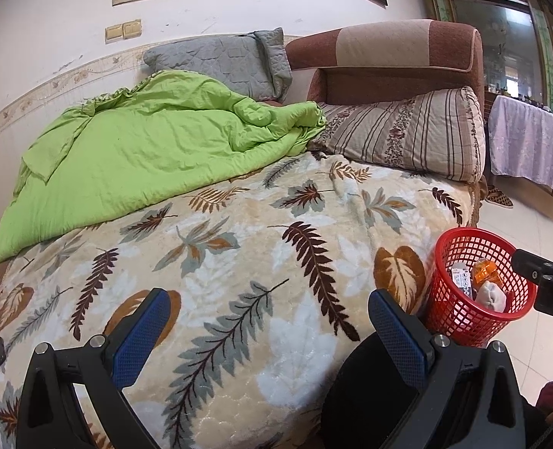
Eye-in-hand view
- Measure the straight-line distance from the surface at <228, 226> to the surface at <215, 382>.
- About 0.289 m.
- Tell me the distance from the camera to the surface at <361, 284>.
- About 0.283 m.
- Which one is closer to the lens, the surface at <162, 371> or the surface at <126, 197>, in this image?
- The surface at <162, 371>.
